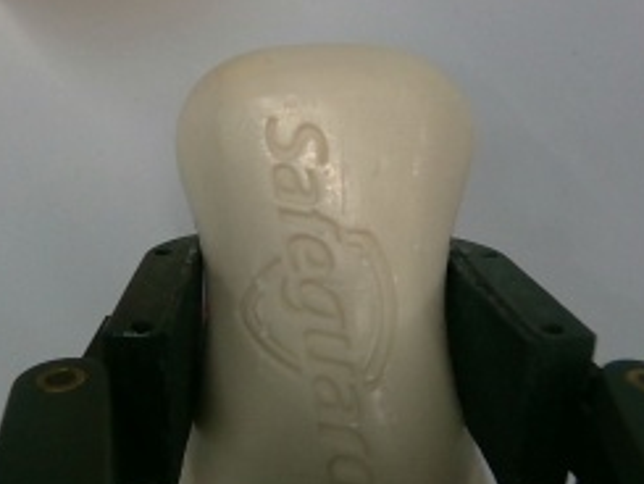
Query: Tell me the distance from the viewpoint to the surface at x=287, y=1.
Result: Close to 6.1in.
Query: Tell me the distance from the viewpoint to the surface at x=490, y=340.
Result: Close to 3.2in.
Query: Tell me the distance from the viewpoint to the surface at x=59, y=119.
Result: Close to 5.7in.
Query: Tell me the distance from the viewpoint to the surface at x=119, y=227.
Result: Close to 5.6in.
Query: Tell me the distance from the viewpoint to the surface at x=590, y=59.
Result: Close to 6.3in.
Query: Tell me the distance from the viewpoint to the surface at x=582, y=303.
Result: Close to 5.8in.
